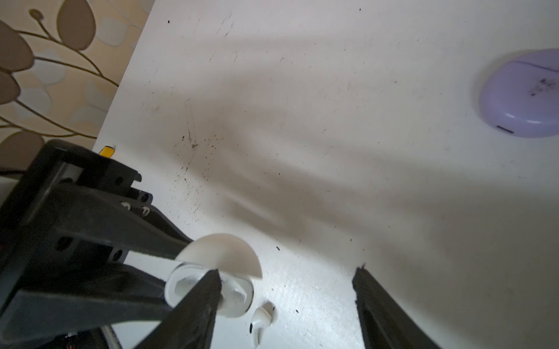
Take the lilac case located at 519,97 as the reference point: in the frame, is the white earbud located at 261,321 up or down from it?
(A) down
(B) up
(A) down
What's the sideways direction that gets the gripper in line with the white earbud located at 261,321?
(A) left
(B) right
(A) left
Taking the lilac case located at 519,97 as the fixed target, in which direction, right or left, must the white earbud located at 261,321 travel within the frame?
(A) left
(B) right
(B) right
